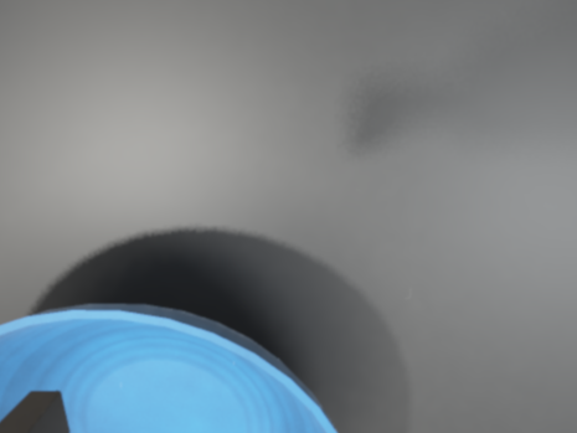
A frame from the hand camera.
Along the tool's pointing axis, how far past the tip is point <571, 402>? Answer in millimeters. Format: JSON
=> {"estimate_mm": 114}
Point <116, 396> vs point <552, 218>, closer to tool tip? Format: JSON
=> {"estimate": "point <552, 218>"}
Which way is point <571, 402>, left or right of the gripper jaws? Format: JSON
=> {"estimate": "right"}
